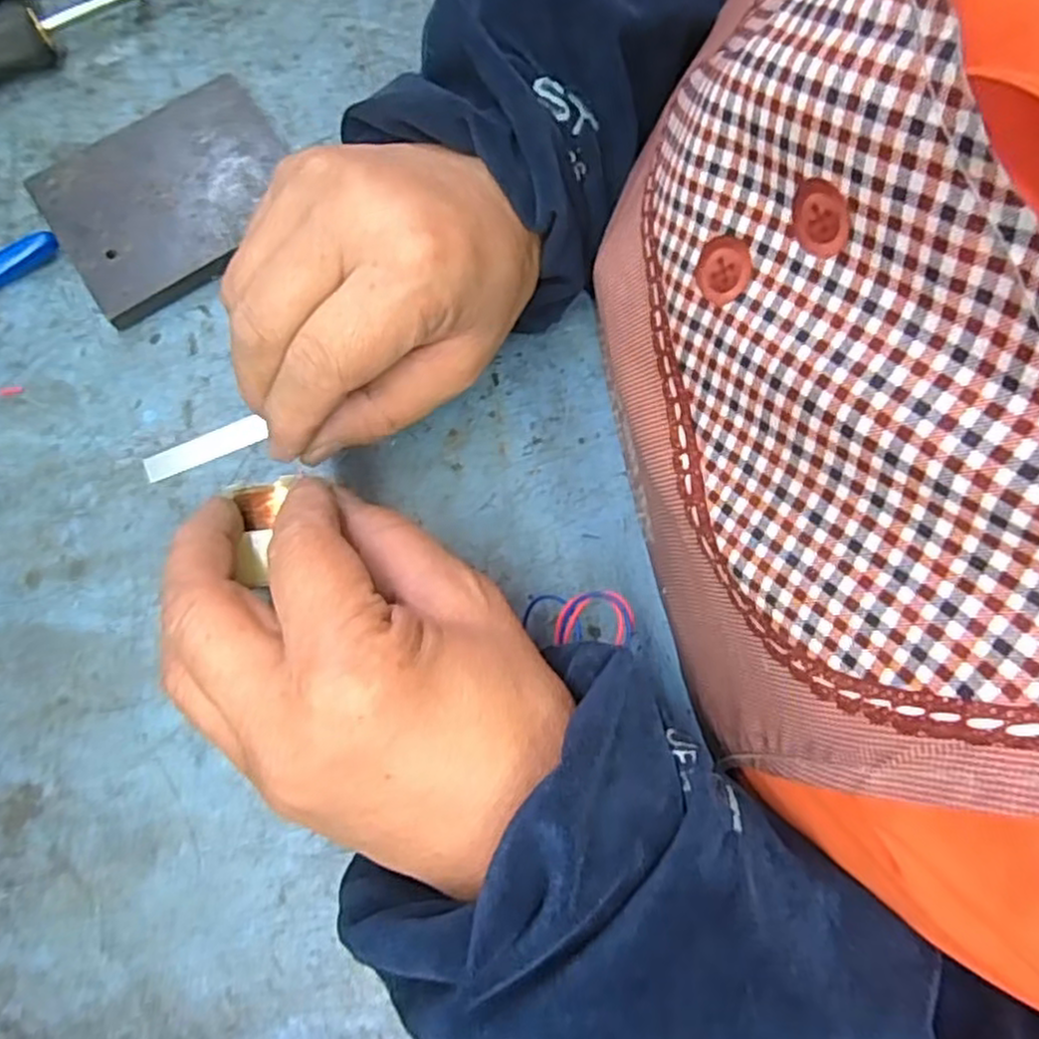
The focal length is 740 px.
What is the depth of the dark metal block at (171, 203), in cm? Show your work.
Edge pixels: (66, 258), (278, 134)
Real size ≈ 11.1 cm
Size in the image = √((278 − 66)² + (258 − 134)²) = 246 px
Depth = focal length × real size / size in the image = 740 × 11.1 / 246 = 33.4 cm
